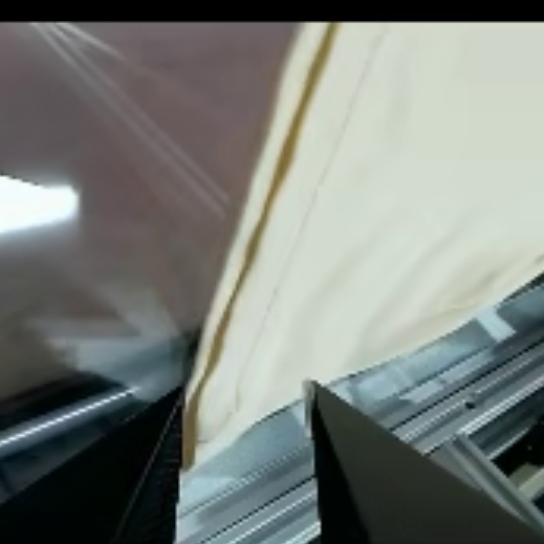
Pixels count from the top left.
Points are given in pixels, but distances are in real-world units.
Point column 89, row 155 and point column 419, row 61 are 3.9 inches apart.
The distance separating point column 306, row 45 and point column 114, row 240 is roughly 2.6 inches.
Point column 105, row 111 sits 6.1 inches from the camera.
